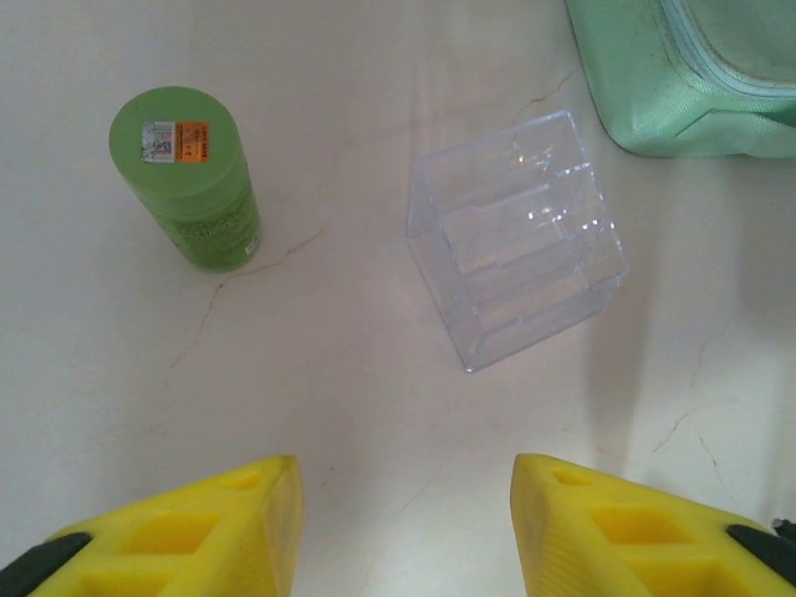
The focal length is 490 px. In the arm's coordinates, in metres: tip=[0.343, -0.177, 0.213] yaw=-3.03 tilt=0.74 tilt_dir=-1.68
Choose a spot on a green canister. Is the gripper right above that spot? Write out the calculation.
Green canister: pixel (175, 139)
Where the gripper would land: (341, 451)
Error right in the picture ≈ -0.075 m
Error up in the picture ≈ 0.122 m
Picture right, in the arm's axes = (cos(yaw), sin(yaw)) = (cos(-3.03), sin(-3.03)) = (-0.994, -0.111)
Picture up, in the arm's axes = (-sin(yaw), cos(yaw)) = (0.111, -0.994)
Move = error right · picture right + error up · picture up = -0.075 · (-0.994, -0.111) + 0.122 · (0.111, -0.994) = (0.088, -0.113) m
Goal = tip + move = (0.343, -0.177) + (0.088, -0.113) = (0.431, -0.290) m
Distance to move = √(0.088² + (-0.113)²) = 0.143 m
Lined up (within 0.02 m)? 0.143 ≥ 0.02, so no
